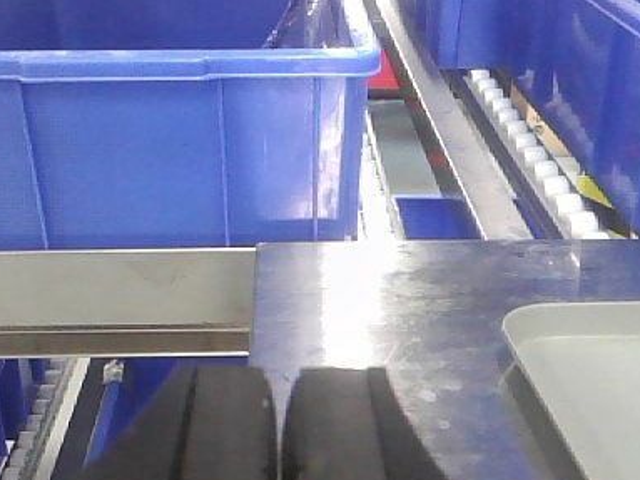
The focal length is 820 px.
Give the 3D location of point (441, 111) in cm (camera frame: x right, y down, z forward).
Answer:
(12.0, -12.9, 83.3)

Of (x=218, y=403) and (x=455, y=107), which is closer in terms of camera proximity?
(x=218, y=403)

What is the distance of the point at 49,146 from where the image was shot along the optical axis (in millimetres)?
563

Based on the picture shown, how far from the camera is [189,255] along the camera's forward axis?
586mm

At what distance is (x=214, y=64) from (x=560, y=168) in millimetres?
377

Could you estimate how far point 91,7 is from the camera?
957mm

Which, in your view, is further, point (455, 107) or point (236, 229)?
point (455, 107)

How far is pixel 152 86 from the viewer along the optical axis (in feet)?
1.79

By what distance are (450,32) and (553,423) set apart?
2.344 ft

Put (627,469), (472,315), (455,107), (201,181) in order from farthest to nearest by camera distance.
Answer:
(455,107) > (201,181) > (472,315) > (627,469)

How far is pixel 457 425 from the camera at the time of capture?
1.252 feet

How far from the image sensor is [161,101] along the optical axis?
0.55 meters

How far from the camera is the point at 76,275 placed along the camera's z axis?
0.59 metres

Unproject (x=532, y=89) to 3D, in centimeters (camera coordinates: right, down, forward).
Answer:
(23.2, -16.6, 93.1)

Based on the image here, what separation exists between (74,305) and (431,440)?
328 millimetres

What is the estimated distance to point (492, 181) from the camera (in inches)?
27.17

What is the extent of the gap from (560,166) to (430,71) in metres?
0.19

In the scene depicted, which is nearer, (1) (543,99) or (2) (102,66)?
(2) (102,66)

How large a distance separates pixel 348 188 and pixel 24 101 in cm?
23.5

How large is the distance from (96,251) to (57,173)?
0.06 meters

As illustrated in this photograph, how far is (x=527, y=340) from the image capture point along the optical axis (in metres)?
0.44

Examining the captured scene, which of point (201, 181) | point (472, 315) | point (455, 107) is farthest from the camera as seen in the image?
point (455, 107)

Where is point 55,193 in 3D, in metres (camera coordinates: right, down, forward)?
(-0.190, -0.034, 0.584)
